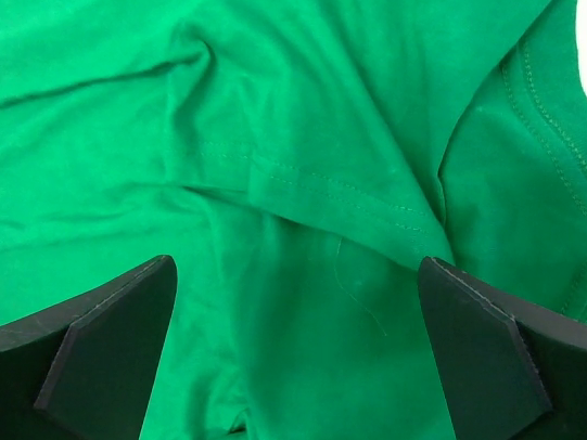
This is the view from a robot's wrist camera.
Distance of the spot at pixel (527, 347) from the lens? around 7.7 cm
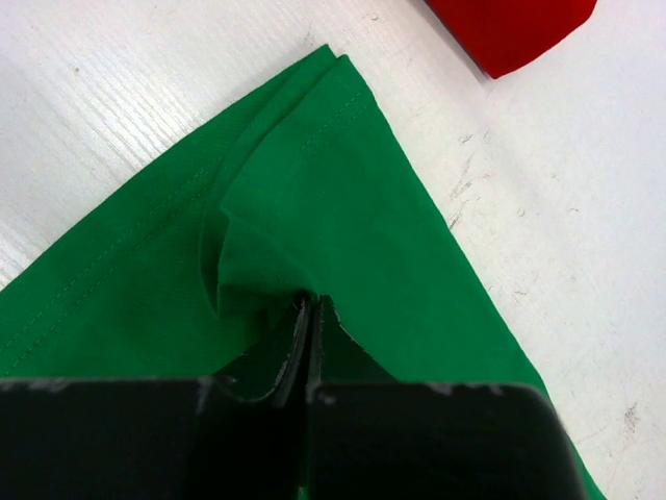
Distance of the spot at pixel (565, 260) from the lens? around 22.5 cm
